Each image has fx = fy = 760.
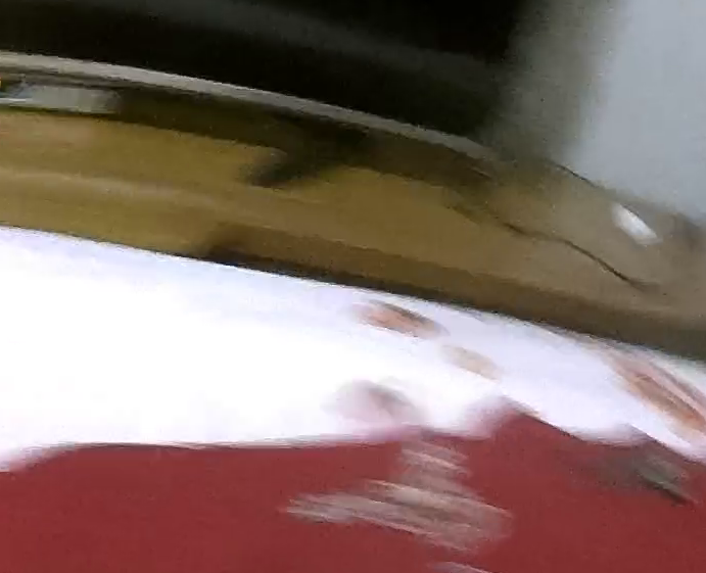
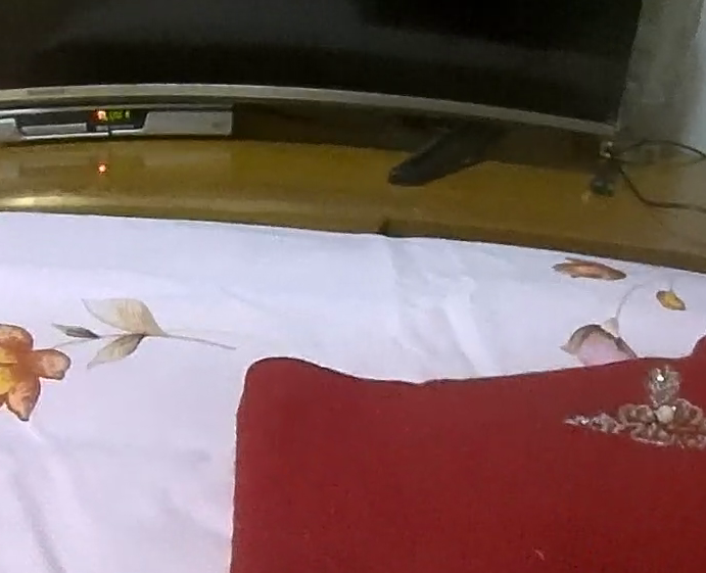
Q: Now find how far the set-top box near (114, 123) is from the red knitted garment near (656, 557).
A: 73.6cm
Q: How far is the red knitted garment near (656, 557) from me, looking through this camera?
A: 16.0cm
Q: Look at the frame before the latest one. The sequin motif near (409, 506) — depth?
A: 22.8cm
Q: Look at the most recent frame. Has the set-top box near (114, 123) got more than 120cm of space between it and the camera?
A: no
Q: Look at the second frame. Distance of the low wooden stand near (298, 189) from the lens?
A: 67.9cm
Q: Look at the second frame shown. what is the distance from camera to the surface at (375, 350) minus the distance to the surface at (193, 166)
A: -46.9cm
